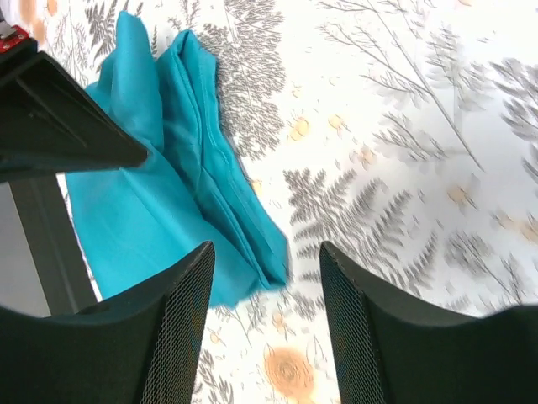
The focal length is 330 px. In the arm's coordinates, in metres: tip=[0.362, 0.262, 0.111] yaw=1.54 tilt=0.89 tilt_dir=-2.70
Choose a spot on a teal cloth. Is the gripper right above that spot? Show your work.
Teal cloth: pixel (140, 218)
Going straight down, the gripper lands at: (335, 220)
Offset right in the picture ≈ -0.154 m
Offset up in the picture ≈ -0.005 m
Picture right, in the arm's axes = (cos(yaw), sin(yaw)) = (cos(1.54), sin(1.54)) = (0.031, 1.000)
Picture up, in the arm's axes = (-sin(yaw), cos(yaw)) = (-1.000, 0.031)
Move = offset right × picture right + offset up × picture up = -0.154 × (0.031, 1.000) + (-0.005) × (-1.000, 0.031) = (0.000, -0.154) m
Goal = tip + move = (0.362, 0.262) + (0.000, -0.154) = (0.362, 0.108) m
Length of the move = √(0.000² + (-0.154)²) = 0.154 m
Lined up (within 0.02 m)? 0.154 ≥ 0.02, so no
